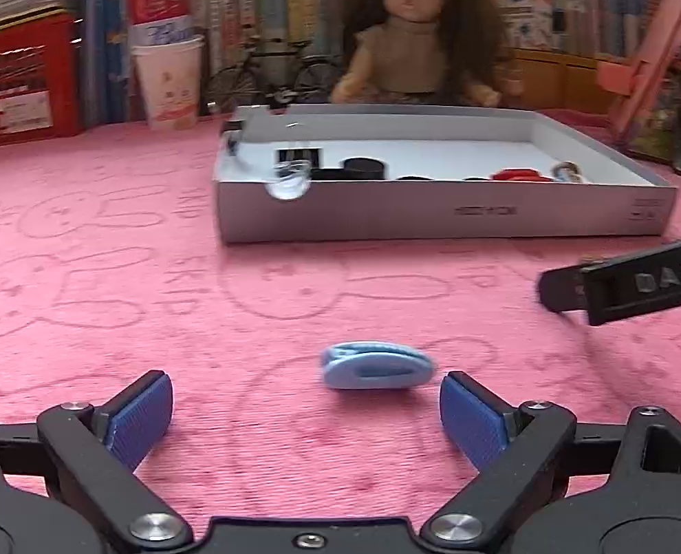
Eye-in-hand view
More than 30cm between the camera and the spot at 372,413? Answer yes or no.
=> No.
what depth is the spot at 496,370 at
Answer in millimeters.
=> The camera is 190mm from the spot at 496,370.
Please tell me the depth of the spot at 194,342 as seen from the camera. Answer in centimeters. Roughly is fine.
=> Estimated at 20cm.
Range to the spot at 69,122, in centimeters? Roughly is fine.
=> Around 52cm.
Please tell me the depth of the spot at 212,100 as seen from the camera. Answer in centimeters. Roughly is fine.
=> I'd say 58cm.
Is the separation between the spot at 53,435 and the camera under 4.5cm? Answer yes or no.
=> No.
